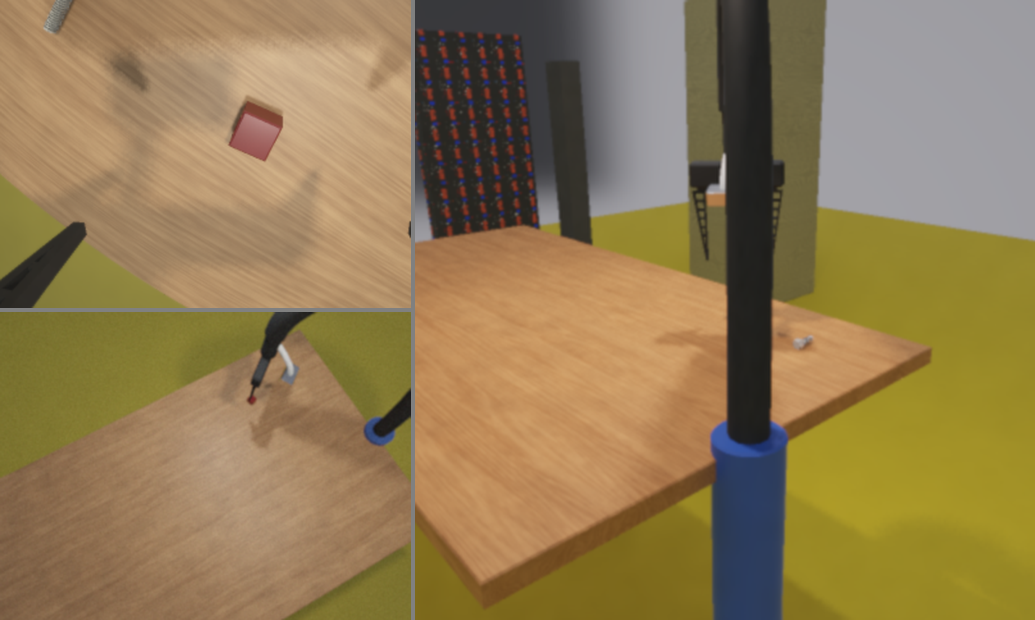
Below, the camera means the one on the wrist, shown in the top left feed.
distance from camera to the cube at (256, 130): 9 in.
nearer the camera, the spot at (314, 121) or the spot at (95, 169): The spot at (314, 121).
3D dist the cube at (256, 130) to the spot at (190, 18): 3 in.
